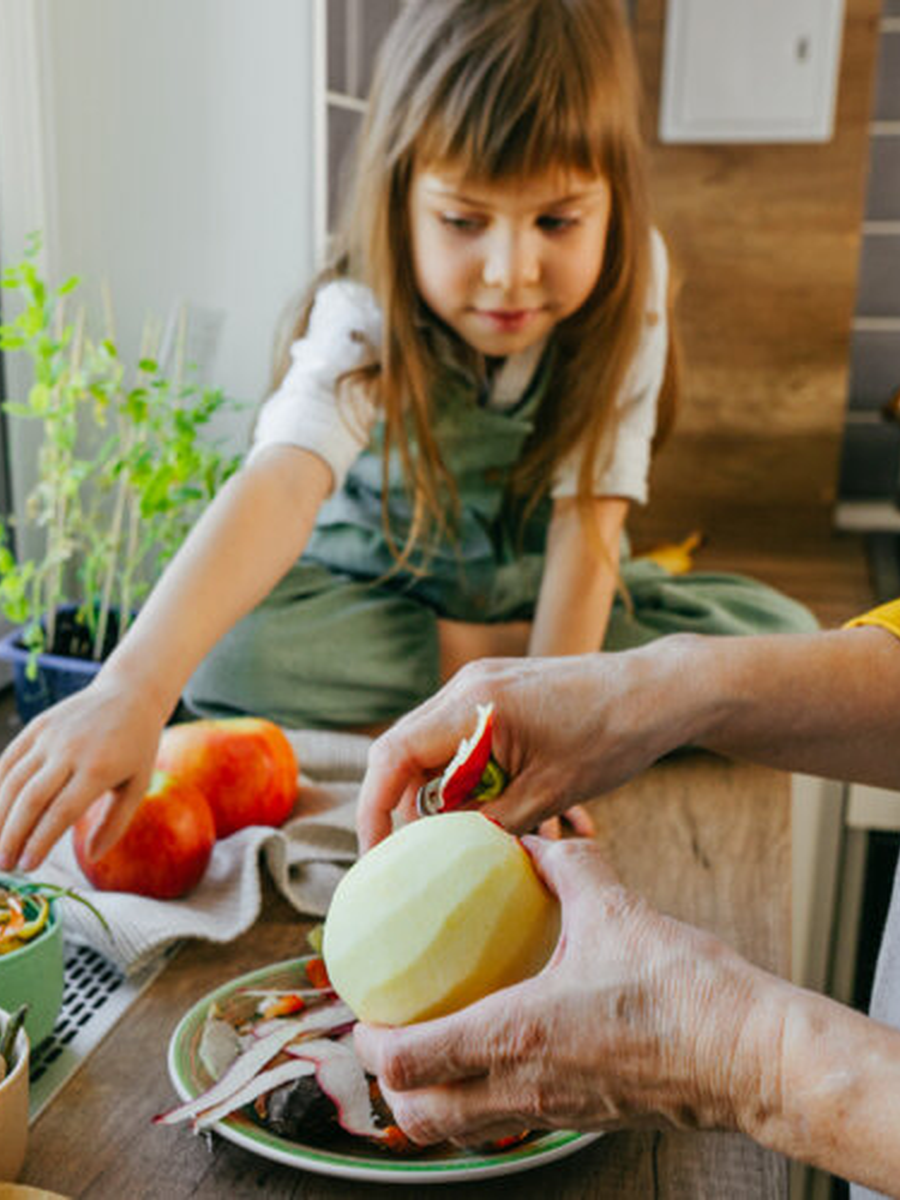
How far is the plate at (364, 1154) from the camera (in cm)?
65.4
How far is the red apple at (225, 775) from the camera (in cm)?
99.1
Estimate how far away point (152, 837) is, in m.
0.900
